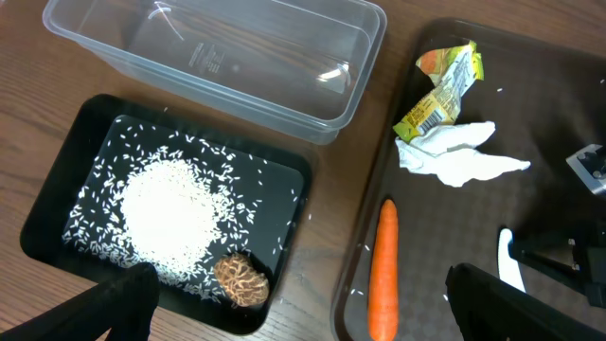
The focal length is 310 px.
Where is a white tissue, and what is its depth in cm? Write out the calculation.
Location: (440, 154)
Edge pixels: (455, 125), (468, 179)
Size in pixels = sqrt((468 - 455)^2 + (179 - 125)^2) = 56 px
Actual size ≈ 5.9 cm
Distance from the camera = focal length * actual size / size in pixels = 310 * 5.9 / 56 = 32.7 cm
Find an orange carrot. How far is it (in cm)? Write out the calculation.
Location: (383, 314)
Edge pixels: (371, 270), (397, 270)
Size in pixels = 397 - 371 = 26 px
Actual size ≈ 2.6 cm
Distance from the camera = focal length * actual size / size in pixels = 310 * 2.6 / 26 = 31.0 cm
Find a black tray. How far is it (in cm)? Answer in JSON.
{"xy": [96, 127], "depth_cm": 36.2}
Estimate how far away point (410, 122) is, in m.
0.33
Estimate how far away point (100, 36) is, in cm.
36.8
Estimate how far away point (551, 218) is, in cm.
33.9
